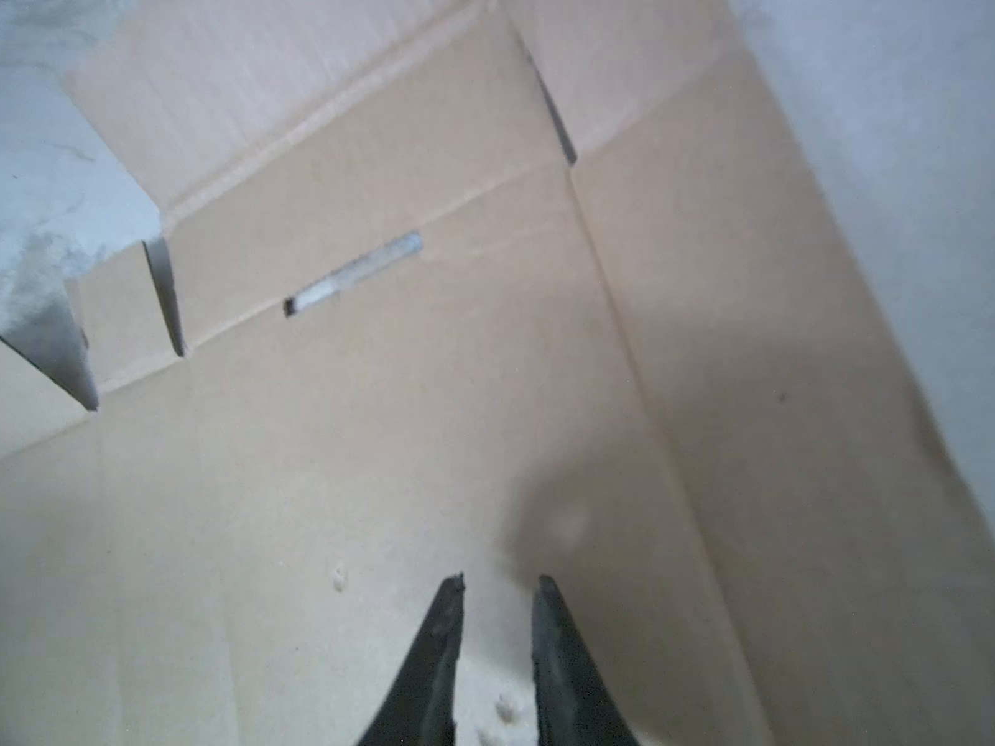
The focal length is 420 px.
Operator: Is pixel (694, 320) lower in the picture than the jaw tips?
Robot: No.
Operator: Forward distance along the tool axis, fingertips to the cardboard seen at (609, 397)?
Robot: Estimated 3.9 cm.
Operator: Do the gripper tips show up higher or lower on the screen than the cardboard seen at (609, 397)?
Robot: The gripper tips are lower in the picture.
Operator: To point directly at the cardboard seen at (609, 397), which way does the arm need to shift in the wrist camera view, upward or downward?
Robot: It's up.
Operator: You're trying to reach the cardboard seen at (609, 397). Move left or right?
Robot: Right!
